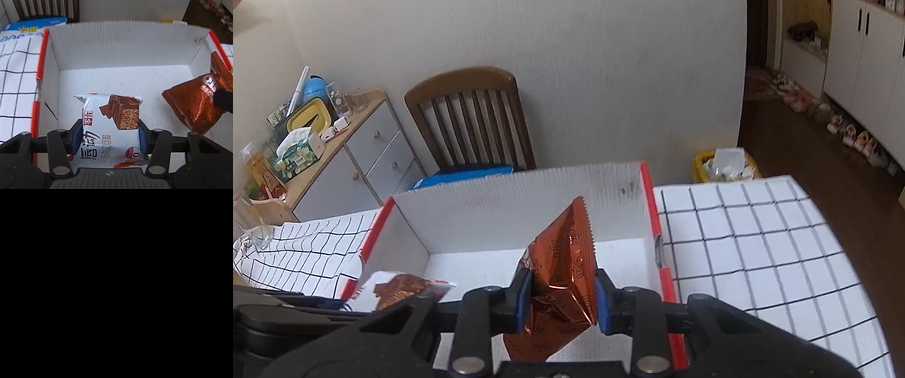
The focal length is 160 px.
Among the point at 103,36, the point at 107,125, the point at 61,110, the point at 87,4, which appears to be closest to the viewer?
the point at 107,125

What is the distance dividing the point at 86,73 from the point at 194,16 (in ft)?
6.571

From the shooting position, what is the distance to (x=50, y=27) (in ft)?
0.658

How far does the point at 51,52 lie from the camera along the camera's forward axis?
22.3cm

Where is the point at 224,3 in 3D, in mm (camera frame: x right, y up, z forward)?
(1576, 1259, 1673)

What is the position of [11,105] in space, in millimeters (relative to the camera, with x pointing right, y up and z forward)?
(-189, -24, 252)

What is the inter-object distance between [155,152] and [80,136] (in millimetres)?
62

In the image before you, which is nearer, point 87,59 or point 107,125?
point 107,125

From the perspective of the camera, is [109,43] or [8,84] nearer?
[109,43]

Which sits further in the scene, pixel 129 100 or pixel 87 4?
pixel 87 4

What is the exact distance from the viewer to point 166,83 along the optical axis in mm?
303

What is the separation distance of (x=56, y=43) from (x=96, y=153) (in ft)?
0.595

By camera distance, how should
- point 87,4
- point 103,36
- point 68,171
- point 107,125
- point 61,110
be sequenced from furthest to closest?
point 87,4 → point 61,110 → point 103,36 → point 107,125 → point 68,171

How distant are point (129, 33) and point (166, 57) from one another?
0.326 ft

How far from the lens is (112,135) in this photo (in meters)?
0.121

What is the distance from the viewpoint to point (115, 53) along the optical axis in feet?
0.885

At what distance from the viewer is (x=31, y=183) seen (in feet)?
0.160

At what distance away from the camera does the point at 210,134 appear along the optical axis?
0.256 metres

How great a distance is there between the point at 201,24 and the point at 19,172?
212.8 cm

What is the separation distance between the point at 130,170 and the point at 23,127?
0.788 feet

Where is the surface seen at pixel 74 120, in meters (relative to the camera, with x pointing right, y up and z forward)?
(-0.067, -0.043, 0.254)

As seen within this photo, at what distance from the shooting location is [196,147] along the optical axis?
0.257ft

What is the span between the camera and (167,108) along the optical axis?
27.8cm
